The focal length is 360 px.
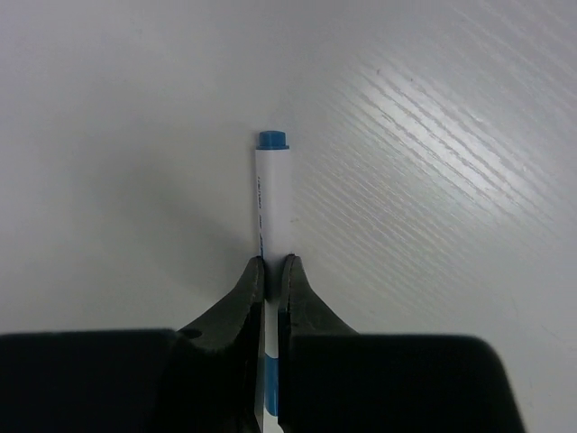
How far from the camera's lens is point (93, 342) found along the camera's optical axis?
34 millimetres

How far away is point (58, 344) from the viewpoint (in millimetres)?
34

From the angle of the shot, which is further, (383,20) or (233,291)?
(383,20)

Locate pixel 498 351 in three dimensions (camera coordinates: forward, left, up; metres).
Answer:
(0.164, -0.097, -0.062)

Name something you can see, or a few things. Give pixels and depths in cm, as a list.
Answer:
- thin white pen (271, 193): 14.3 cm

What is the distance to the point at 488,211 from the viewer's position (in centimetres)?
15.0

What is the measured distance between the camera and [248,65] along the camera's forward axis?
0.449 ft

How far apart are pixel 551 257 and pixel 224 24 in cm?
16.8

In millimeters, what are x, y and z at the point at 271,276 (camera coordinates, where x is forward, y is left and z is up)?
(119, 6, -19)

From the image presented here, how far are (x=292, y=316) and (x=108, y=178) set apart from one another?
104mm

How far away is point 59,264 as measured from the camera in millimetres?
154

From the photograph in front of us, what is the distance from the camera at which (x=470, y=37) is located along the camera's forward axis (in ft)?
0.44

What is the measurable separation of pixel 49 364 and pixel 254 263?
103 millimetres

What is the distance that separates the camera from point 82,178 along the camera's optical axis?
14.6 centimetres

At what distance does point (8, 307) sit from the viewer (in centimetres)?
15.8

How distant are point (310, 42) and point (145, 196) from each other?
9.0 centimetres

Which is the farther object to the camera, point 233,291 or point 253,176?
point 253,176
